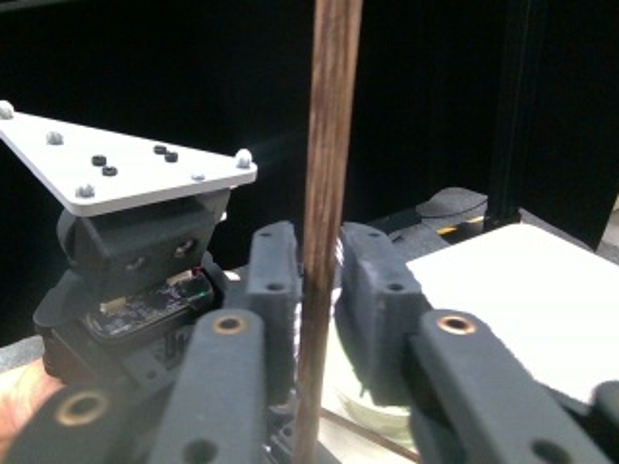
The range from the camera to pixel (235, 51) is 111 cm.
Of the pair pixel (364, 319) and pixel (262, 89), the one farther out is pixel (262, 89).
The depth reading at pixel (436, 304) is 47 cm.
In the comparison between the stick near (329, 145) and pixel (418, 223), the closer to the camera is the stick near (329, 145).
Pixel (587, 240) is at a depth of 139 cm.
